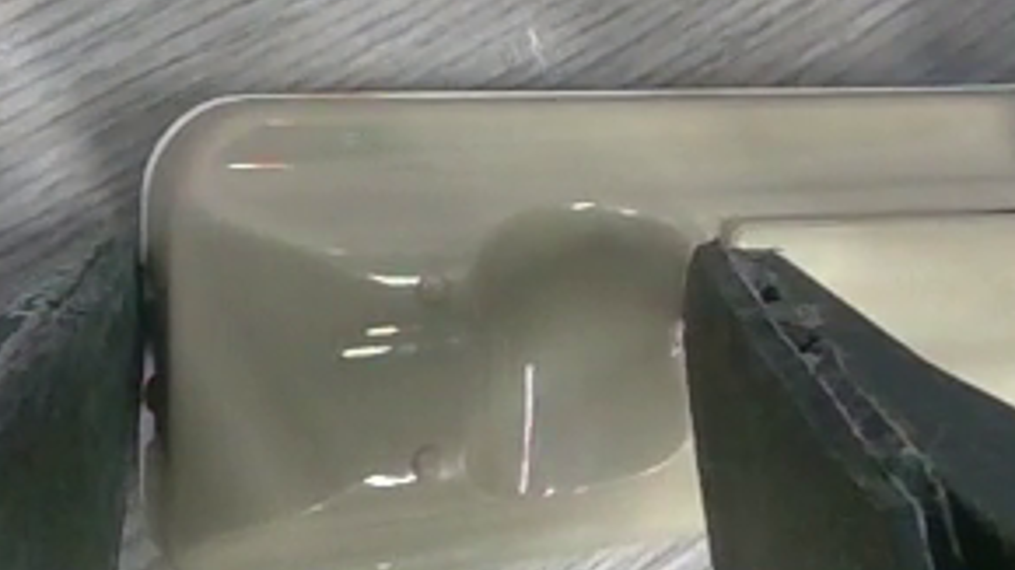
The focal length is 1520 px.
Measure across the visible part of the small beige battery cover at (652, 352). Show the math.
Real size ≈ 4.7 cm
Edge pixels: (650, 96), (655, 540)
Size in pixels = sqrt((655 - 650)^2 + (540 - 96)^2) = 444 px
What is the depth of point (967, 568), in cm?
7.4
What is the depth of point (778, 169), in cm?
16.3
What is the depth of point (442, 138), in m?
0.149
